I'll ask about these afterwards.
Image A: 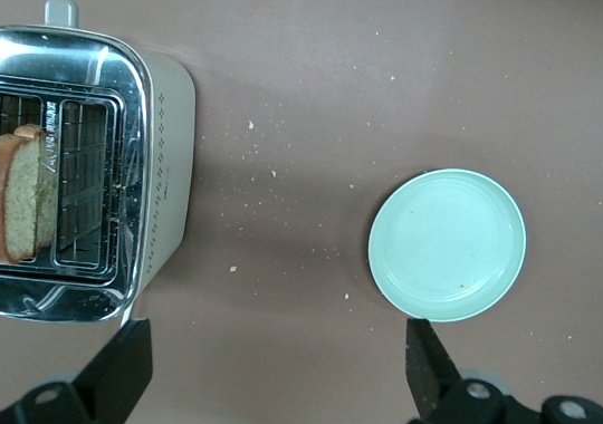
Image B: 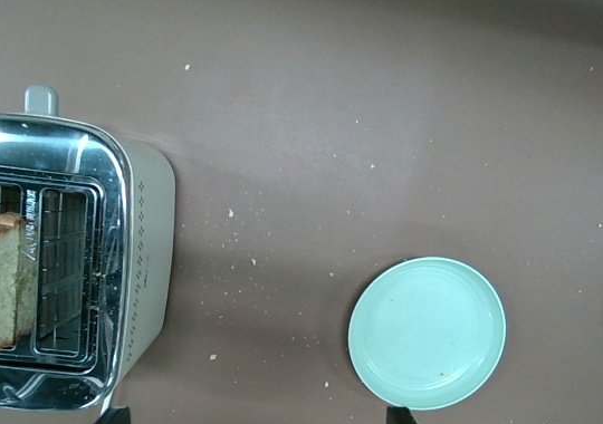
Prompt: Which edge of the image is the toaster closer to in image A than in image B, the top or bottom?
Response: top

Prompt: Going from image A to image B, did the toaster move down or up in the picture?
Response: down

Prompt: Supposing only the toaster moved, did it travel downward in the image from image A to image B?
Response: yes

